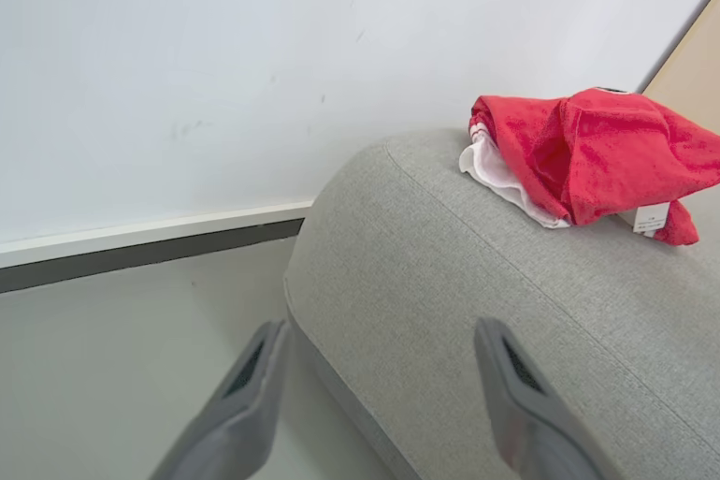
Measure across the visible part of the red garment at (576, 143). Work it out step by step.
Physical size ≈ 20.4 cm
Opposite edges: (481, 96), (682, 197)
Apparent size = √((682 - 481)² + (197 - 96)²) = 225 px
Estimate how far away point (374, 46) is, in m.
0.636
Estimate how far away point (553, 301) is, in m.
0.355
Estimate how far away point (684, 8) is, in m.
1.258
